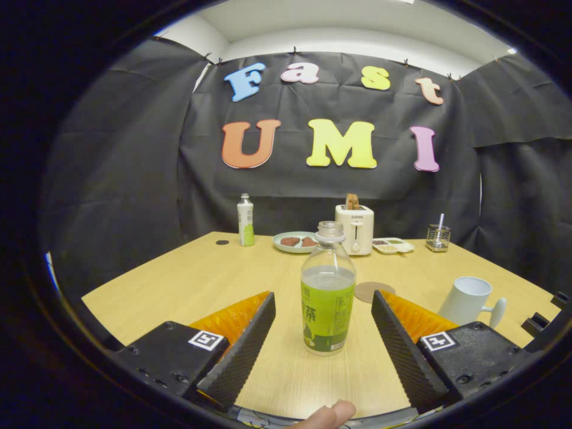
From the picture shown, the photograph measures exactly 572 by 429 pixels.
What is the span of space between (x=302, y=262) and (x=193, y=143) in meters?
0.90

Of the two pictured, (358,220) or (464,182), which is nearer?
(358,220)

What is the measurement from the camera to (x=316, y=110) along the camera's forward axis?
871 mm

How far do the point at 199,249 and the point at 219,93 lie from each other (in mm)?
1014

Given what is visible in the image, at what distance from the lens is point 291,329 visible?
0.848ft

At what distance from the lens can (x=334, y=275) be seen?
0.17m

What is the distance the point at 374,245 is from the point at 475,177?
2.862ft

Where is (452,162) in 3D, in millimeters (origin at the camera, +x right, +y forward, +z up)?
(916, 740, 360)

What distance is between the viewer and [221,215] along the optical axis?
95.0cm

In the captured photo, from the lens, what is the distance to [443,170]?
0.76 m

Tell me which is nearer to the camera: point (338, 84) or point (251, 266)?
point (251, 266)

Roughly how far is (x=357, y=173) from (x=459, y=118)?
0.91 metres

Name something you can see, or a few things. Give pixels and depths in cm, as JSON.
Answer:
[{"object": "pale wooden bench", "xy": [190, 280], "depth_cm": 40.7}, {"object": "round brown coaster", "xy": [364, 292], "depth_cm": 35.8}, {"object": "white handled cup", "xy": [468, 301], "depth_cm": 14.6}]

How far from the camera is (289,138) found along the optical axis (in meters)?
0.90

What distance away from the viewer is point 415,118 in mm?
769

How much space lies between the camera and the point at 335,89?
84.5cm

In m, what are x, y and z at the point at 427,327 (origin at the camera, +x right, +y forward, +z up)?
(0.074, 0.066, -0.074)

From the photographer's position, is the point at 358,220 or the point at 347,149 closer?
the point at 358,220
